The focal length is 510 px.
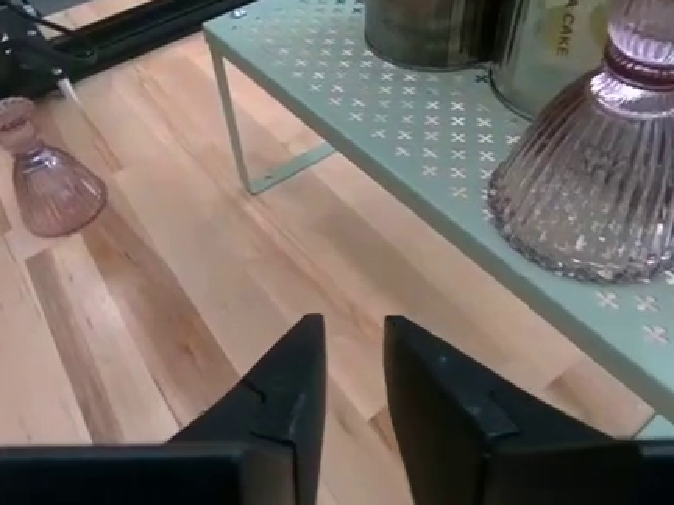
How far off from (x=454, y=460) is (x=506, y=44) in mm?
200

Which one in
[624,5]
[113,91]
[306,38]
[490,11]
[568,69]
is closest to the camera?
[624,5]

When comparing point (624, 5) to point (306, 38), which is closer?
point (624, 5)

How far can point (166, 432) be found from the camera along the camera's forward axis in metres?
0.283

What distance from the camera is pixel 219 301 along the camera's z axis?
33.8 cm

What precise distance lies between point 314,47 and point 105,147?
27.1 centimetres

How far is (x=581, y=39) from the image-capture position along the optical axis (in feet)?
0.594

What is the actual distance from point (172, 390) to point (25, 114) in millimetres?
221

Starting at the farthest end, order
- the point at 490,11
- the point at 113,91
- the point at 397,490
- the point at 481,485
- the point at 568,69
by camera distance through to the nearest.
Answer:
the point at 113,91 > the point at 397,490 > the point at 490,11 > the point at 568,69 > the point at 481,485

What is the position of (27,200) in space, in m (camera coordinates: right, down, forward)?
(-0.240, -0.040, 0.377)

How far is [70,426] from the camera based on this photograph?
0.946ft

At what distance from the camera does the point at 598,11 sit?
0.170m

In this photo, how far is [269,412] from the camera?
0.210ft

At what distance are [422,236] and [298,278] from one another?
0.093 metres

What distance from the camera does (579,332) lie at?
16.2cm

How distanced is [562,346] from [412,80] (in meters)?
0.178

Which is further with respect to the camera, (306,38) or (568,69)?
(306,38)

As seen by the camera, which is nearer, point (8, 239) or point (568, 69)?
point (568, 69)

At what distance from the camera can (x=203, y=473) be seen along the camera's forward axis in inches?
1.34

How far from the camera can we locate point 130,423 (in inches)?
11.33

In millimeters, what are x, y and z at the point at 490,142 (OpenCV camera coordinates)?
(64, -46, 215)

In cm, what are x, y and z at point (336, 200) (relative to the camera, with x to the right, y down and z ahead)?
(-0.1, -4.0, 39.1)
